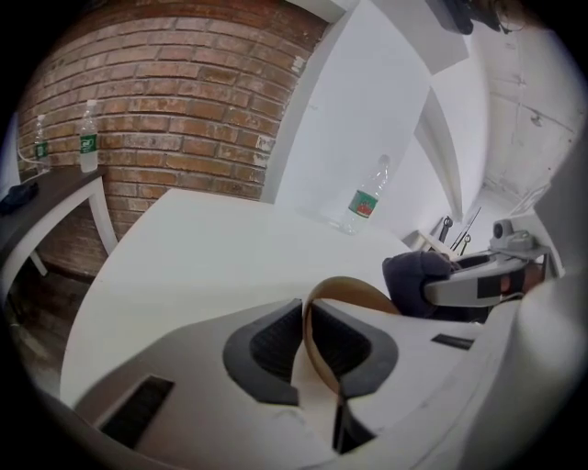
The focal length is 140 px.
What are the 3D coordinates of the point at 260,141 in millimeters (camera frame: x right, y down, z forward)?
(-130, -308, 407)

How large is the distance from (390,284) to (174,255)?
0.848 ft

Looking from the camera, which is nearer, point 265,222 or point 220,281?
point 220,281

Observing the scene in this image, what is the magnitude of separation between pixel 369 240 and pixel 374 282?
18.7 cm

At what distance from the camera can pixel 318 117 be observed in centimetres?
27.4

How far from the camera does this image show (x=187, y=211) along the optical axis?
213mm

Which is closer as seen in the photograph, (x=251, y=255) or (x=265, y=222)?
(x=251, y=255)

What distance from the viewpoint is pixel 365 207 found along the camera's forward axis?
0.32m

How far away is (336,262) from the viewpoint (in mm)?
253

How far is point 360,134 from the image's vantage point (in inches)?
12.90

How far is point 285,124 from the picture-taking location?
11.46 inches

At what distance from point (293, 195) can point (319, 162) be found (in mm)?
115

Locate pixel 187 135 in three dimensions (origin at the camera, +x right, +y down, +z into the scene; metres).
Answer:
(-0.341, -0.301, 0.302)

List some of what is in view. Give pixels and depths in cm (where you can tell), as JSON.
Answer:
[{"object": "brick wall", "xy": [164, 102]}, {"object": "cloth", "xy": [412, 280], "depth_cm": 9.9}]

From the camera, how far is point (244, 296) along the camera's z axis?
14.1 centimetres

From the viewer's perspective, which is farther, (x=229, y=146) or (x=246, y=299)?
(x=229, y=146)

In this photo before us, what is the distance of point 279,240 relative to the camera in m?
0.25

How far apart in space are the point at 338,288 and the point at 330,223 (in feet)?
0.93
